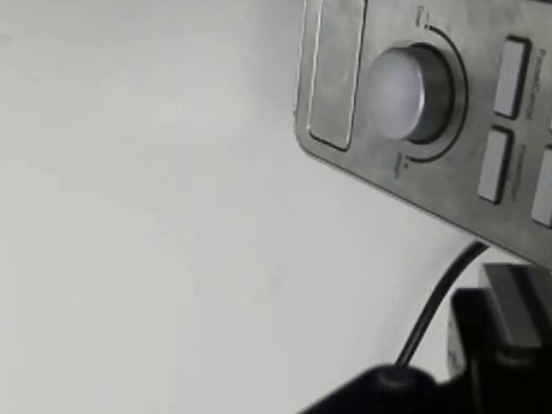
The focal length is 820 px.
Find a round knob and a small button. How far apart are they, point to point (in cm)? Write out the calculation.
Round knob: at (407, 81), depth ≈ 26.2 cm
Small button: at (497, 144), depth ≈ 24.8 cm
Difference across the image ≈ 3.4 cm
Depth difference = 26.2 - 24.8 = 1.4 cm
Distance = sqrt(difference across the image^2 + depth difference^2) = sqrt(3.4^2 + 1.4^2) = 3.7 cm
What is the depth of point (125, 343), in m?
0.340
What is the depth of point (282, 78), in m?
0.344
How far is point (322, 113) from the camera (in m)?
0.318
